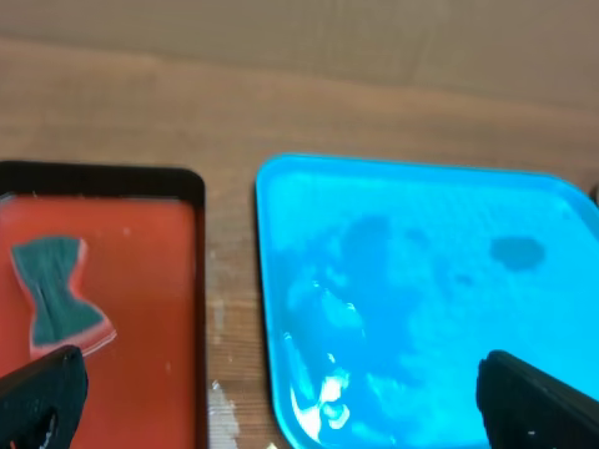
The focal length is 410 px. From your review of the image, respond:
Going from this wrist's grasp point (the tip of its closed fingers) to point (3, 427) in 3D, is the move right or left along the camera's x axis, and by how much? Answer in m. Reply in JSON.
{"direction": "left", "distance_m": 0.045}

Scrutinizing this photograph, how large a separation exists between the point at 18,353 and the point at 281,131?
0.34 metres

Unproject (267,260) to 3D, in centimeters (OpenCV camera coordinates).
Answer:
(-2.8, 3.1, 35.4)

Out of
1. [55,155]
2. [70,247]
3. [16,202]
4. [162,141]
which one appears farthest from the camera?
[162,141]

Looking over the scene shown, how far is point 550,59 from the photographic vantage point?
0.63 metres

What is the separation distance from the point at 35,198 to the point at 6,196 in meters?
0.02

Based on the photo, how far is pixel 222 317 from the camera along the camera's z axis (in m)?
0.32

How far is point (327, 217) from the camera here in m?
0.41

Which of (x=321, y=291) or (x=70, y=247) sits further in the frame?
(x=321, y=291)

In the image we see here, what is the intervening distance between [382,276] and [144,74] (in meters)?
0.39

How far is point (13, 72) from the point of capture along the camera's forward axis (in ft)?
1.50

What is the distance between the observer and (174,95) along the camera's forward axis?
494 millimetres

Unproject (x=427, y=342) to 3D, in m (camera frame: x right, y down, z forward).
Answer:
(0.107, 0.099, 0.342)

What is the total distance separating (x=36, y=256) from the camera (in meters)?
0.28

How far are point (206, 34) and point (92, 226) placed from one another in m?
0.33

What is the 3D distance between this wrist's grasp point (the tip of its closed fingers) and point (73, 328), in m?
0.22

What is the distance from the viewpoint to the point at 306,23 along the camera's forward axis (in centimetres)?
54.7

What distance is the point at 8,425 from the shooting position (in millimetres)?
67

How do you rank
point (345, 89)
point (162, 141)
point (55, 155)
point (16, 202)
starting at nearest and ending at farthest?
point (16, 202), point (55, 155), point (162, 141), point (345, 89)

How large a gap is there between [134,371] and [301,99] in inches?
15.74

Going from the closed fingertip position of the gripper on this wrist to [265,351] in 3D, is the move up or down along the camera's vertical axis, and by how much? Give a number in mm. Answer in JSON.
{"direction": "down", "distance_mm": 63}

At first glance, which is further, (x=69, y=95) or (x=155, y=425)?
(x=69, y=95)

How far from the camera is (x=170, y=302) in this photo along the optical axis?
1.028 feet

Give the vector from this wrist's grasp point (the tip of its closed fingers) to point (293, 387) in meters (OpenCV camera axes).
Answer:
(0.001, 0.084, 0.199)

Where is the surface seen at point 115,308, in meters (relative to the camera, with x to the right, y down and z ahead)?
(-0.139, 0.064, 0.300)

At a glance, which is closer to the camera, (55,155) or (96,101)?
(55,155)

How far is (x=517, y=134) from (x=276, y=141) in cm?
37.0
